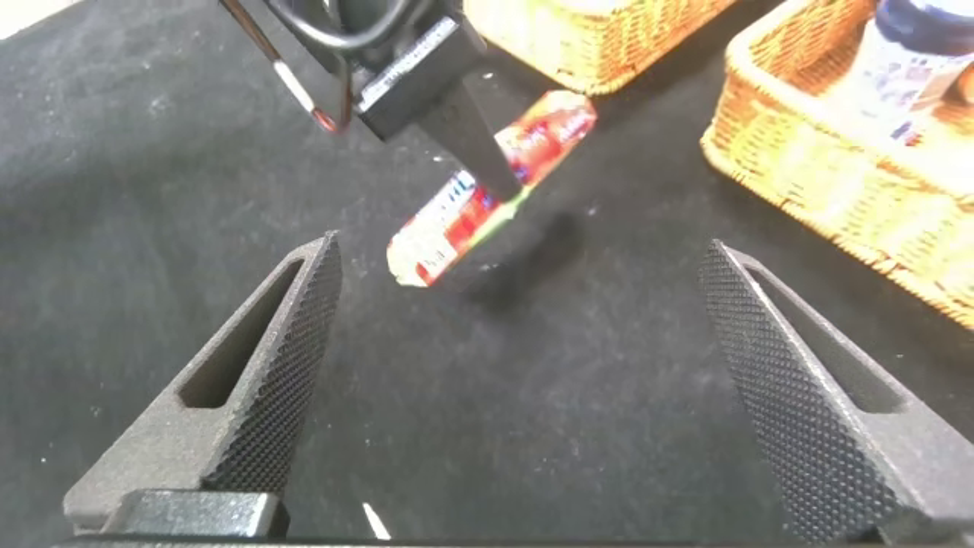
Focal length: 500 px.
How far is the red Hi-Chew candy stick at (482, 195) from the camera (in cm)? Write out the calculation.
Physical span ≈ 13.3 cm
Endpoints: (396, 279), (585, 97)
Span in pixels = √((585 − 396)² + (279 − 97)²) = 262 px
Distance = focal length × physical span ÷ span in pixels = 500 × 13.3 ÷ 262 = 25.4 cm
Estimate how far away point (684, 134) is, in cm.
32.7
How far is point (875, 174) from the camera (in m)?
0.229
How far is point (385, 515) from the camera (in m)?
0.233
